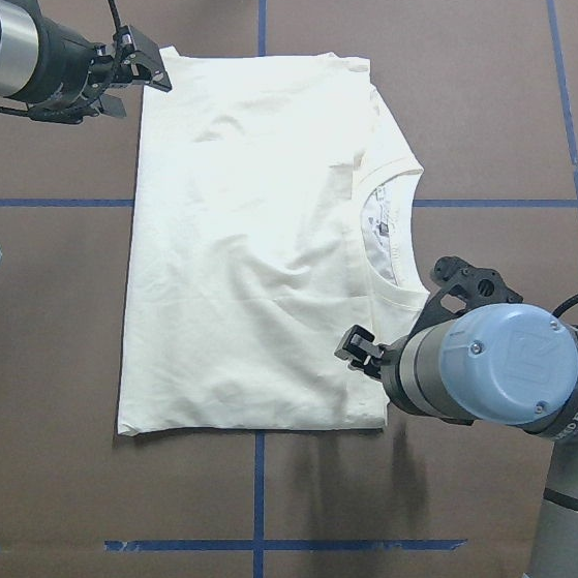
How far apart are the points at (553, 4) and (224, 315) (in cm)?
64.7
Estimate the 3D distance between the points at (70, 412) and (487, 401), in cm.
50.8
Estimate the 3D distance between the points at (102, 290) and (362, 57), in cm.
45.9
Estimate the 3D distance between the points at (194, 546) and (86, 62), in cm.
49.1
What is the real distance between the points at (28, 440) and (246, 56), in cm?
54.8
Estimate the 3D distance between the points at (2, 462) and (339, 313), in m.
0.408
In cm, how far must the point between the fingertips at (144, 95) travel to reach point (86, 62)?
13.3
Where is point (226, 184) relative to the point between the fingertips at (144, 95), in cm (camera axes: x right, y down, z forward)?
7.8, 7.6, 12.6
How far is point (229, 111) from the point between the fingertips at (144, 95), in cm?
17.7
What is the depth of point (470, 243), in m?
0.883
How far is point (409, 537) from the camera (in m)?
0.763
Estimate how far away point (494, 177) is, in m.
0.916
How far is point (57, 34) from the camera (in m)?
0.607
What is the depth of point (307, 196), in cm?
88.8
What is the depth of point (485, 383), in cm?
44.8
